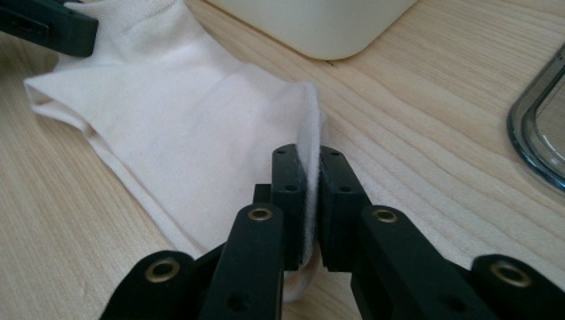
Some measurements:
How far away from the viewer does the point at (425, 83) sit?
Depth: 14.2cm.
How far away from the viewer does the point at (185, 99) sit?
Depth: 13.9cm.
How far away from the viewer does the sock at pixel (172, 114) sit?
Depth: 13.4cm.
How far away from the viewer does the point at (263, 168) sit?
Depth: 11.0cm.
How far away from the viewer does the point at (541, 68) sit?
Depth: 13.9cm.
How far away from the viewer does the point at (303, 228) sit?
Depth: 8.3cm.
